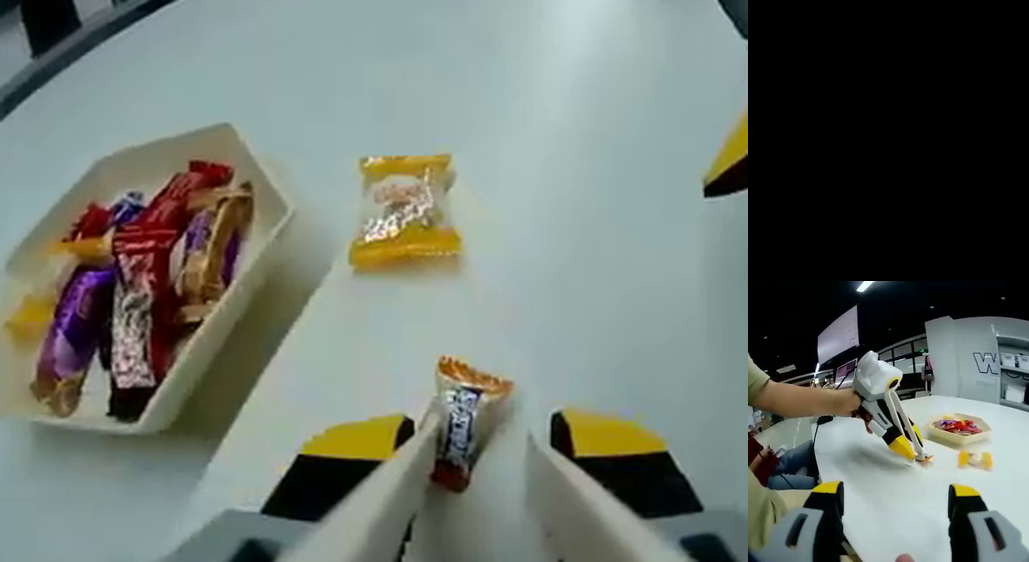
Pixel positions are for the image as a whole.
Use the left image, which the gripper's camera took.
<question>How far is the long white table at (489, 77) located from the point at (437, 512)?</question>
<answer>0.296 m</answer>
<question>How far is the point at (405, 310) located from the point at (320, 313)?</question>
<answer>0.037 m</answer>
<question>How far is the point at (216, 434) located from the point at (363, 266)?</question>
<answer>0.100 m</answer>
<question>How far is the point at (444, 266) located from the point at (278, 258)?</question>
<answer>0.083 m</answer>
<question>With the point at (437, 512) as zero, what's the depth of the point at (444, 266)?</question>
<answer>0.064 m</answer>
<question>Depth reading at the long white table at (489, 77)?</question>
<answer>0.301 m</answer>
